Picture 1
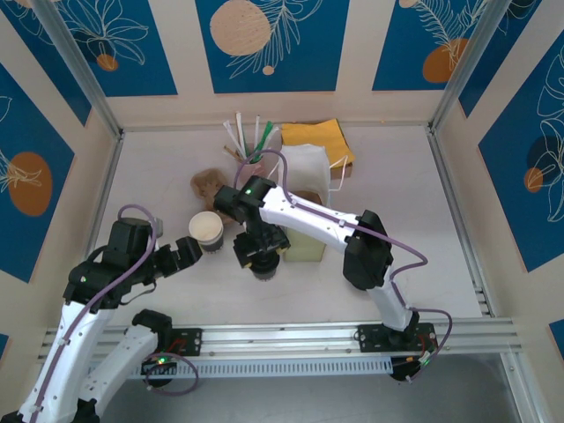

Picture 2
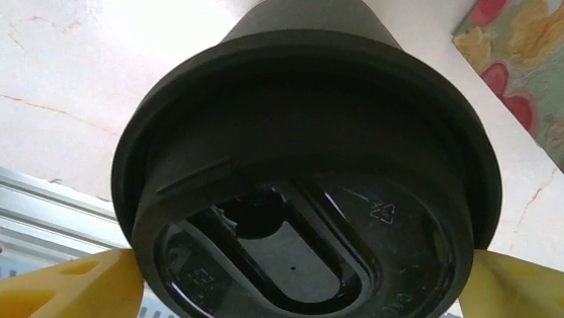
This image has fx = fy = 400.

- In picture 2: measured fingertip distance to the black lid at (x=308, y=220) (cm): 2.6
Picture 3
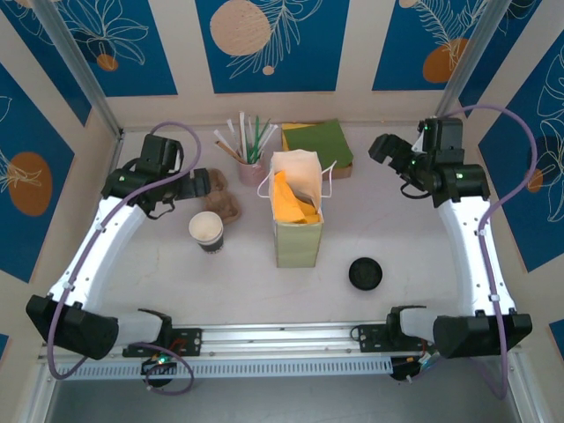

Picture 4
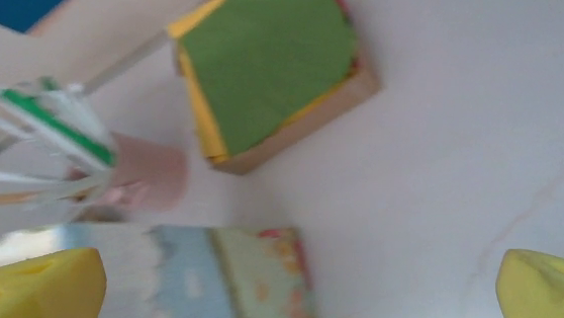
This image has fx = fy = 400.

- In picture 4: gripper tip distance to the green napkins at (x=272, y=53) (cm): 37.2
